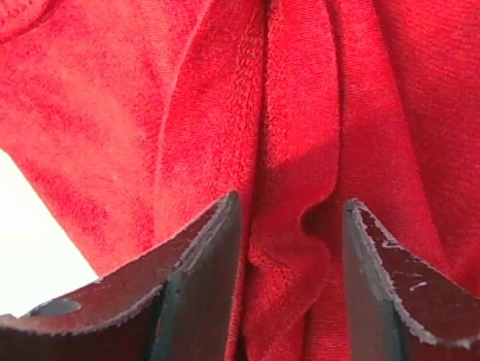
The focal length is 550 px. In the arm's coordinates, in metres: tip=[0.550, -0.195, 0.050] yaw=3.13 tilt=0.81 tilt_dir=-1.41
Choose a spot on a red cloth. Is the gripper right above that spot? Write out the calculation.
Red cloth: pixel (466, 21)
Where the gripper would land: (296, 204)
Error right in the picture ≈ 0.047 m
Error up in the picture ≈ 0.054 m
Picture right, in the arm's axes = (cos(yaw), sin(yaw)) = (cos(3.13), sin(3.13)) = (-1.000, 0.012)
Picture up, in the arm's axes = (-sin(yaw), cos(yaw)) = (-0.012, -1.000)
Move = error right * picture right + error up * picture up = 0.047 * (-1.000, 0.012) + 0.054 * (-0.012, -1.000) = (-0.048, -0.053) m
New position = tip + move = (0.550, -0.195) + (-0.048, -0.053) = (0.502, -0.248) m
Length of the move = sqrt((-0.048)^2 + (-0.053)^2) = 0.072 m
Lined up (within 0.02 m)? 0.072 >= 0.02, so no
